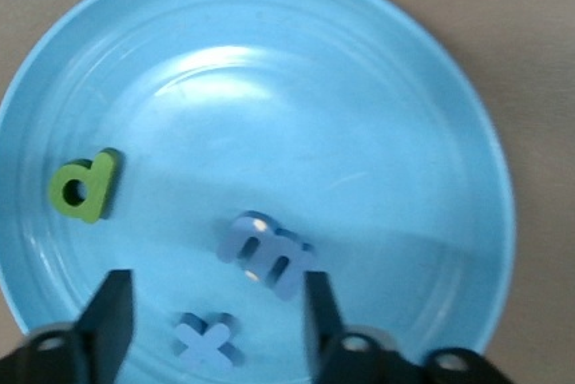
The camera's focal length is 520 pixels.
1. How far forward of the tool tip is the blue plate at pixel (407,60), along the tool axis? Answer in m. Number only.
0.021
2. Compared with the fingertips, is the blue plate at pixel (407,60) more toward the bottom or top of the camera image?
top
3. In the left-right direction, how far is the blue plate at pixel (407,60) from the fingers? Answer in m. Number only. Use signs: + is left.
-0.065
